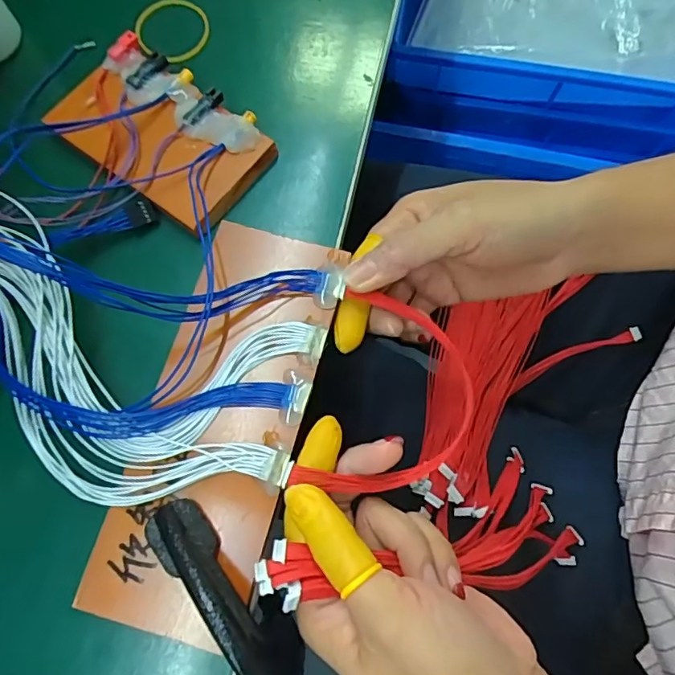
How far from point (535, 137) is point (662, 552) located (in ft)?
1.997

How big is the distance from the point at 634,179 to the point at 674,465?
0.521 feet

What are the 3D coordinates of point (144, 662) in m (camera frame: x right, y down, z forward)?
(-0.086, 0.145, 0.234)

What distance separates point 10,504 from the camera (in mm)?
369

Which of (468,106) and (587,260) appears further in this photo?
(468,106)

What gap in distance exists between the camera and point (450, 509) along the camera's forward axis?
33.6 cm

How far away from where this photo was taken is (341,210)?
0.983 feet

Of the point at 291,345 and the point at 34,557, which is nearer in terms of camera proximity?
the point at 291,345

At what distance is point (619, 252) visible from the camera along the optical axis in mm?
305

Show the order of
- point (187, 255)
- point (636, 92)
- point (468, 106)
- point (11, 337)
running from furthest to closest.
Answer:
point (468, 106) → point (636, 92) → point (187, 255) → point (11, 337)

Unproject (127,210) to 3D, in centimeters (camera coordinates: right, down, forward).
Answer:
(-11.6, -7.0, 29.2)

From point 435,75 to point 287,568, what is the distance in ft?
2.045

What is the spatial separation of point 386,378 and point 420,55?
442mm

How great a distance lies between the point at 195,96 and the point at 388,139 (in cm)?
39.7

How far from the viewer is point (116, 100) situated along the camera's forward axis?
0.313 meters

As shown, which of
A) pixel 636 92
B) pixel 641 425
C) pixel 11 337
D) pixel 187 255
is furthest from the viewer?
pixel 636 92

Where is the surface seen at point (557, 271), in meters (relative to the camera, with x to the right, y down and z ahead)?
(0.123, -0.037, 0.295)

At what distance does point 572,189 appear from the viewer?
28.6 cm

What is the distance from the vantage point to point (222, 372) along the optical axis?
26.1 centimetres

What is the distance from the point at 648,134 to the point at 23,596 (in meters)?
0.815

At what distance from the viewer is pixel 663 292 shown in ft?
1.249

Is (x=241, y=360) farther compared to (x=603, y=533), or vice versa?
(x=603, y=533)

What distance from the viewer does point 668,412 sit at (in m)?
0.323
